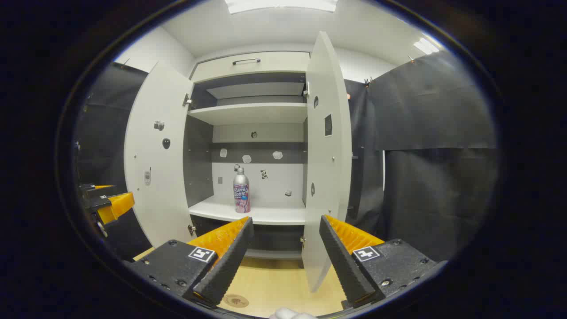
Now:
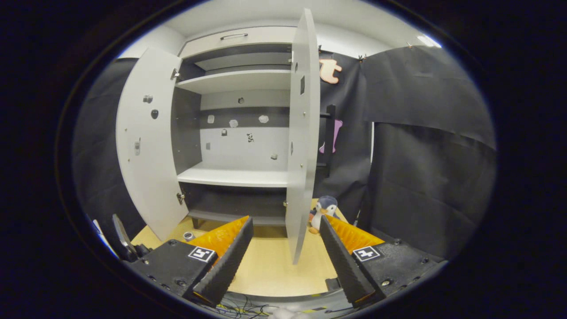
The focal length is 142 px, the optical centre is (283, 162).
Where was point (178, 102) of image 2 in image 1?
[190, 132]
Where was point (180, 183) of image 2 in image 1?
[191, 216]
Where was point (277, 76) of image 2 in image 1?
[292, 109]
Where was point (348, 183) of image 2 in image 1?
[362, 213]
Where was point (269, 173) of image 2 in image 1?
[284, 210]
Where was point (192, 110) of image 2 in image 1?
[204, 141]
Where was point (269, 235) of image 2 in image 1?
[284, 267]
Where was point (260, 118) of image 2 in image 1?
[274, 154]
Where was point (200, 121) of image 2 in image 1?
[213, 154]
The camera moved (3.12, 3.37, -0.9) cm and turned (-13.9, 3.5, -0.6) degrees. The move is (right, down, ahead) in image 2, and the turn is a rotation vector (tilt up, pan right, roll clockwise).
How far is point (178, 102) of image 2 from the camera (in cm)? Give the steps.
Match in image 1: (190, 132)
Lens distortion: too large to triangulate
Depth by eye ≈ 42.4 cm
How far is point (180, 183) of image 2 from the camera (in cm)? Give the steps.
Match in image 1: (191, 216)
Lens distortion: too large to triangulate
Depth by eye ≈ 49.5 cm
